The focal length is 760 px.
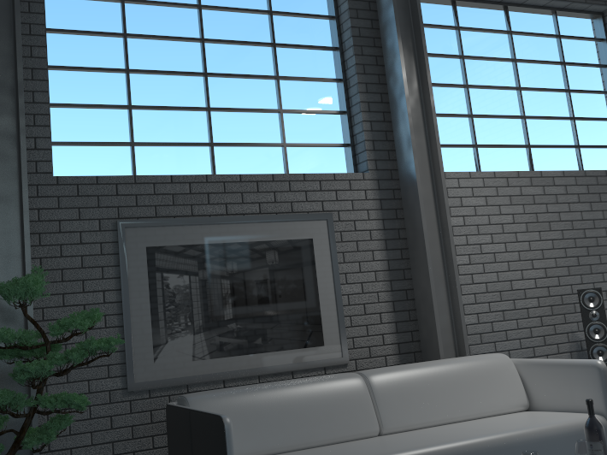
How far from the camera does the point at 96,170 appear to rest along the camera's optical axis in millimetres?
4737

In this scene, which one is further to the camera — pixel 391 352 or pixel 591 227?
pixel 591 227

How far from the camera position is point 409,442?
12.6 feet

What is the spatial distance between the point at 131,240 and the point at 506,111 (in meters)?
3.42

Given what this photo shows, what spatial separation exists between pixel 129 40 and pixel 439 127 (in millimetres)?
2513

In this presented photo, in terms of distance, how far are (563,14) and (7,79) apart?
4.93 meters

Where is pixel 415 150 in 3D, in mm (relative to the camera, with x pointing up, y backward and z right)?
(528, -5254, 765)

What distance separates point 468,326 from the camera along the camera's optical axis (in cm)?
560

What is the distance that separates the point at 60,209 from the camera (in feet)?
14.5

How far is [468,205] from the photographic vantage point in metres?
5.77

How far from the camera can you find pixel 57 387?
4259 millimetres

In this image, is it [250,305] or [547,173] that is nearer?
[250,305]

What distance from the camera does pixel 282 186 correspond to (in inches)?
200

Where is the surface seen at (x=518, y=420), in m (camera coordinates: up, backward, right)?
(-1.04, -4.26, 1.16)

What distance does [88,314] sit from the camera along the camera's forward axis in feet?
10.5

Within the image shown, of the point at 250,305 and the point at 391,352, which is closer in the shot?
the point at 250,305

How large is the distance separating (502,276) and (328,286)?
1.49 m

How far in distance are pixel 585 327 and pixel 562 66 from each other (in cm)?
243

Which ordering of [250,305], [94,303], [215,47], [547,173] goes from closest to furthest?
[94,303], [250,305], [215,47], [547,173]

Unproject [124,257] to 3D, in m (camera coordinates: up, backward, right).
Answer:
(-0.18, -4.52, -1.08)

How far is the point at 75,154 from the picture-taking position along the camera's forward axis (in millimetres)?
4689

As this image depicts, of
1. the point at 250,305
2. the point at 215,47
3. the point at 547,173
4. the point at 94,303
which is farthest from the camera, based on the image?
the point at 547,173

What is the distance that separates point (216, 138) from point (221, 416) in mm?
2364
